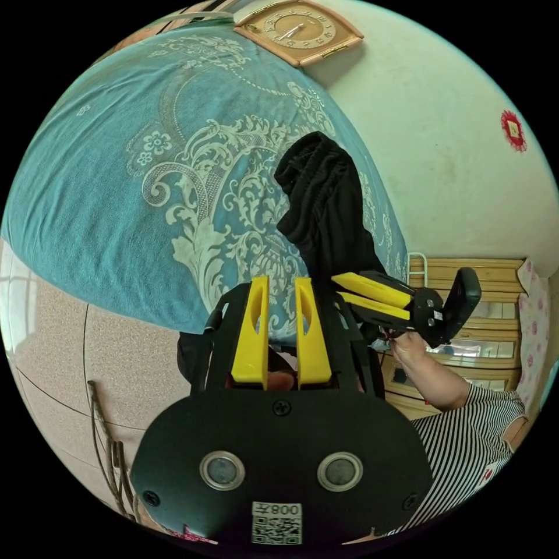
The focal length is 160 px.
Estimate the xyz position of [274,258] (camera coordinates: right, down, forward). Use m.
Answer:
(-0.011, -0.035, 0.222)

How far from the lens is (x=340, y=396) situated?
0.05 metres

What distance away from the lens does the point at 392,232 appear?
2.648 feet

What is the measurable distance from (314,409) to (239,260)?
0.17 meters

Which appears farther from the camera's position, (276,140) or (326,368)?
(276,140)

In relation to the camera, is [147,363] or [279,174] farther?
[147,363]

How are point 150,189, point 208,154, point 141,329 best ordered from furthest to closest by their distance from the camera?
point 141,329
point 208,154
point 150,189

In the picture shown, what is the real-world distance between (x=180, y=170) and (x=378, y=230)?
0.69 m

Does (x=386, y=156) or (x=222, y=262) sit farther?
(x=386, y=156)

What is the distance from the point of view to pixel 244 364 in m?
0.07

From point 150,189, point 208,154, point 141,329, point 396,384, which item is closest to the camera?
point 150,189

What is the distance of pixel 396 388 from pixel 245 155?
6.031ft

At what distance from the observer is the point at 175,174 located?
0.420 ft

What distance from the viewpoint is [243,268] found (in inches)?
7.52

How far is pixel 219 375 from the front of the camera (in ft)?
0.20

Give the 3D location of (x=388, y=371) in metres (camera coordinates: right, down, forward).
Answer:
(0.999, 0.825, 1.225)

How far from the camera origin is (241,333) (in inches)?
3.10

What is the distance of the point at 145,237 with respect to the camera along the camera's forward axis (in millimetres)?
117

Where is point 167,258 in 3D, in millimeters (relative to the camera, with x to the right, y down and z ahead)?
(-109, -24, 134)

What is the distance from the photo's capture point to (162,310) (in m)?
0.14

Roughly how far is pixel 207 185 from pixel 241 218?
0.06 meters

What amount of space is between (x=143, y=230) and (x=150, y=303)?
0.227 ft

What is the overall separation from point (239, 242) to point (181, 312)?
0.10 meters
